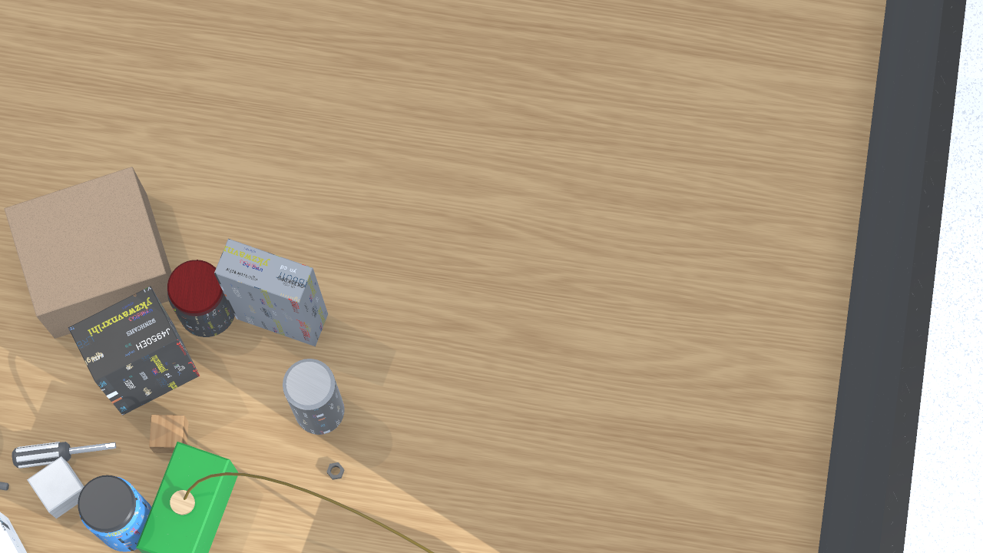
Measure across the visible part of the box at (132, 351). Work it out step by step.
Real span ~ 9.5 cm
Edge pixels: (90, 373), (176, 330)
Apparent span = sqrt((176 - 90)**2 + (373 - 330)**2) = 96 px
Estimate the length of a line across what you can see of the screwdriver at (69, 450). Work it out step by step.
Real span ~ 10.8 cm
Edge pixels: (12, 458), (115, 445)
Apparent span = sqrt((115 - 12)**2 + (458 - 445)**2) = 104 px
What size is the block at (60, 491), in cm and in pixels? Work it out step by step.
Real span ~ 5.0 cm
Edge pixels: (45, 468), (71, 507)
Apparent span = sqrt((71 - 45)**2 + (507 - 468)**2) = 47 px
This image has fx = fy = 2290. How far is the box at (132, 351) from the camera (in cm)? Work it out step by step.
Distance from the camera = focal length * real span / apparent span = 2290 * 9.5 / 96 = 226.6 cm
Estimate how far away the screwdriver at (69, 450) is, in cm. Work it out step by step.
Distance from the camera = focal length * real span / apparent span = 2290 * 10.8 / 104 = 237.8 cm
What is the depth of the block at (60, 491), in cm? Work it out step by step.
Distance from the camera = focal length * real span / apparent span = 2290 * 5.0 / 47 = 243.6 cm
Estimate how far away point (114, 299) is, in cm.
239.7
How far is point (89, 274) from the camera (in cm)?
237.4
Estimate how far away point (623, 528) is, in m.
2.40
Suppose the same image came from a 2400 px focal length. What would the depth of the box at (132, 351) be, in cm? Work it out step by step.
Distance from the camera = focal length * real span / apparent span = 2400 * 9.5 / 96 = 237.5 cm
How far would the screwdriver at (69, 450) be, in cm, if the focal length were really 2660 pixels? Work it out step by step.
Distance from the camera = focal length * real span / apparent span = 2660 * 10.8 / 104 = 276.2 cm
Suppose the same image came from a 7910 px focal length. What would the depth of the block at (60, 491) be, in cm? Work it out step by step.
Distance from the camera = focal length * real span / apparent span = 7910 * 5.0 / 47 = 841.5 cm
